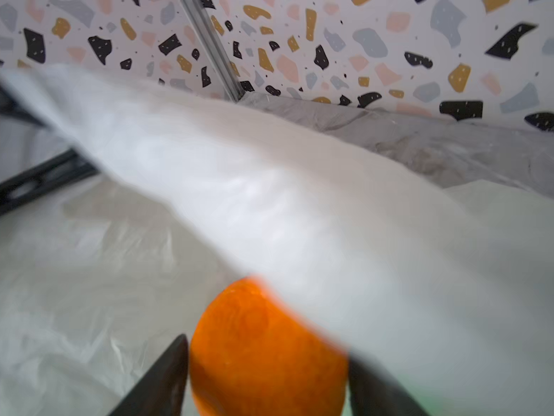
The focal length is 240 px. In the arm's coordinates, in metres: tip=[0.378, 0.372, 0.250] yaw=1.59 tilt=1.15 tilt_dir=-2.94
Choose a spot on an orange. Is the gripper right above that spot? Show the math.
Orange: pixel (263, 376)
Where the gripper would land: (269, 347)
Error right in the image ≈ 0.007 m (as if seen from straight overhead; perspective puts the point's pixel left of the landing spot)
Error up in the image ≈ -0.011 m
Image right, in the arm's axes = (cos(yaw), sin(yaw)) = (cos(1.59), sin(1.59)) = (-0.019, 1.000)
Image up, in the arm's axes = (-sin(yaw), cos(yaw)) = (-1.000, -0.019)
Move = error right * image right + error up * image up = 0.007 * (-0.019, 1.000) + (-0.011) * (-1.000, -0.019) = (0.011, 0.007) m
New position = tip + move = (0.378, 0.372) + (0.011, 0.007) = (0.389, 0.379) m
Length of the move = sqrt(0.011^2 + 0.007^2) = 0.013 m
Lined up (within 0.02 m)? 0.013 < 0.02, so yes
